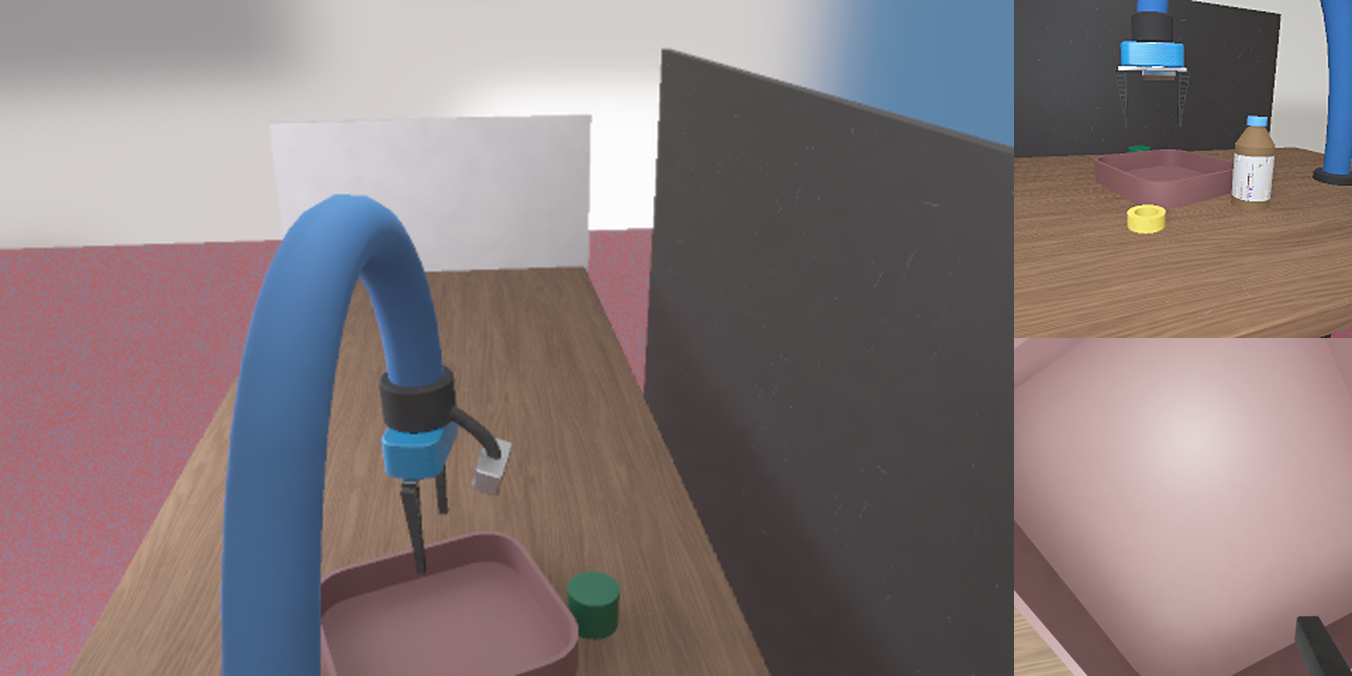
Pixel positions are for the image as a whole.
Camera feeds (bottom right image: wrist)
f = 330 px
Q1. Where along the depth axis is the spot at (x=1101, y=546), counting from the camera? Measure in cm.
A1. It's roughly 21.7 centimeters from the lens.

Q2. Which of the spot at (x=1123, y=585) and the spot at (x=1255, y=347) is the camera farther from?
A2. The spot at (x=1123, y=585) is further.

Q3. depth of the tray at (x=1199, y=499)
Measure in cm.
A3. Somewhere near 20.8 centimeters.

Q4. Guess how far the spot at (x=1055, y=347) is from the lens. Measure in cm.
A4. 17.2 centimeters, roughly.

Q5. Camera distance of the spot at (x=1212, y=445)? Measure in cm.
A5. Estimated at 19.9 centimeters.

Q6. Could you tell me how far apart the tray at (x=1199, y=499) and the spot at (x=1055, y=347) really are? Measure in cm.
A6. 11.5 centimeters or so.

